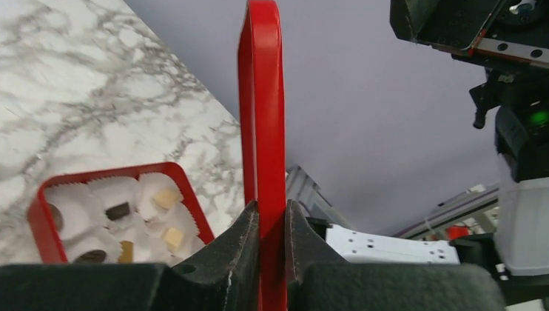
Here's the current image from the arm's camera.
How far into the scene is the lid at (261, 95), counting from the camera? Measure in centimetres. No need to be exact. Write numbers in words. Twelve centimetres.
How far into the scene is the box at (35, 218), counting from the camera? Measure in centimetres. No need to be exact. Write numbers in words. Thirty-six centimetres.
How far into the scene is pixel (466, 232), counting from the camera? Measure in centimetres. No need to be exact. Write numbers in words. Seventy centimetres.
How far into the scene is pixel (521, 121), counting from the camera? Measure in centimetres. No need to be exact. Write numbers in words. Twenty-nine centimetres.
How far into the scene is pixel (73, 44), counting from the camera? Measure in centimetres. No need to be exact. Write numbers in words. Fifty-five centimetres.
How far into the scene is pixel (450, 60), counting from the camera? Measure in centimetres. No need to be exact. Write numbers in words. Fifty-eight centimetres.
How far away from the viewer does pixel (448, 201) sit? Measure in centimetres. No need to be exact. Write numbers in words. Seventy-two centimetres.
